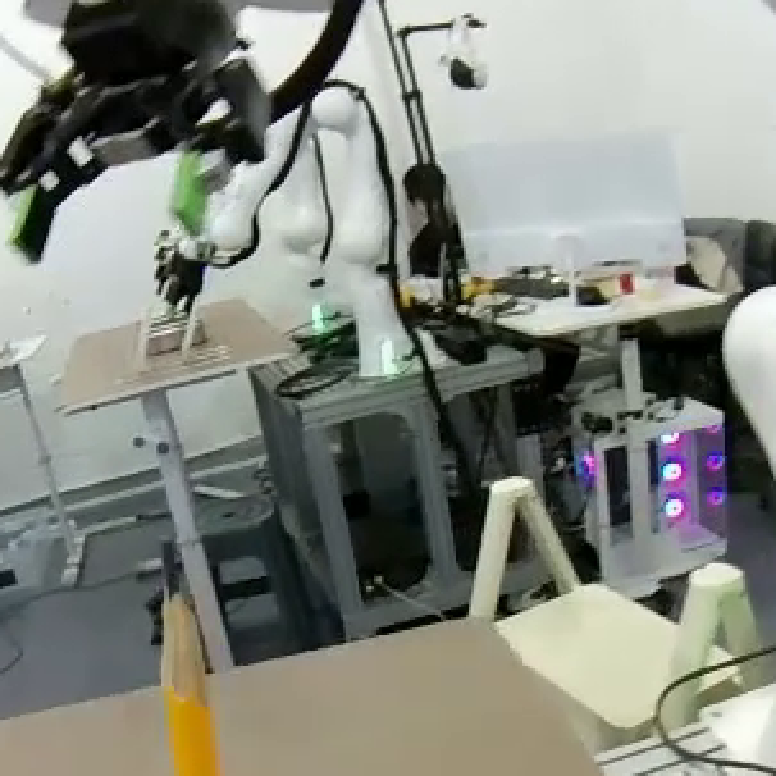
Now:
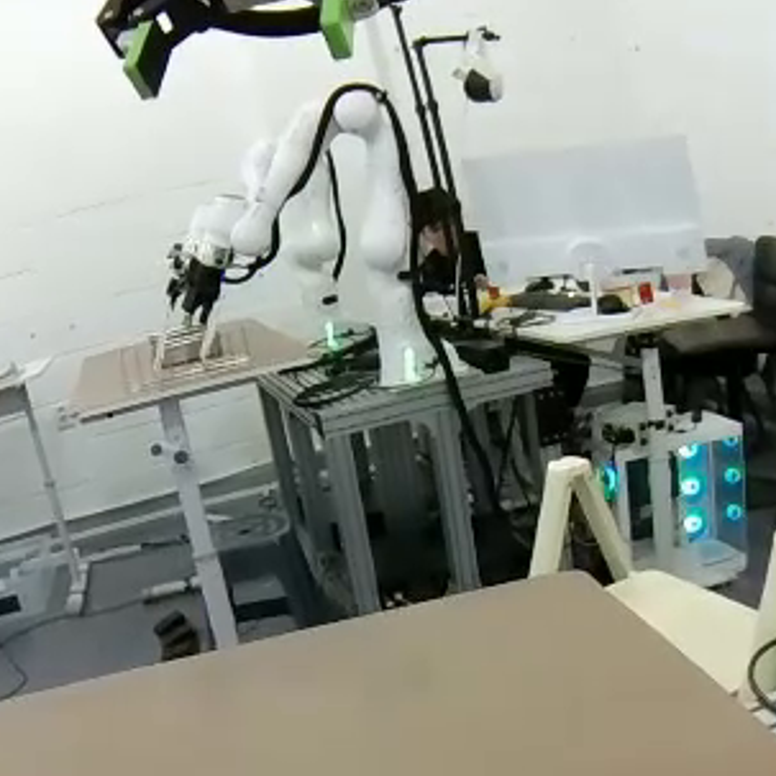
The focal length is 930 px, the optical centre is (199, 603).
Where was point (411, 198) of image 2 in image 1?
[389, 193]
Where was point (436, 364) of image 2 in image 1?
[414, 357]
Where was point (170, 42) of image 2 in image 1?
[56, 199]
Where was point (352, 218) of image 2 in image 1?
[336, 206]
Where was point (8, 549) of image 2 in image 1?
[6, 520]
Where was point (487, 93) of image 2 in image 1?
[472, 81]
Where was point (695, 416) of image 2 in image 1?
[677, 403]
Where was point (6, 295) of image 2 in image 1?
[1, 272]
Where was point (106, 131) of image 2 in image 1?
hidden
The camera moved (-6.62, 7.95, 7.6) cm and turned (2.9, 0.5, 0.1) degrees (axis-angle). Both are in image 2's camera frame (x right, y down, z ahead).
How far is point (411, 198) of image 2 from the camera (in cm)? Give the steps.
Same point in image 1: (389, 193)
Lens distortion: too large to triangulate
Depth ≈ 201.5 cm
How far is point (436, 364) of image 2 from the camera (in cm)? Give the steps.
Same point in image 1: (414, 357)
Lens distortion: too large to triangulate
Depth ≈ 215.6 cm
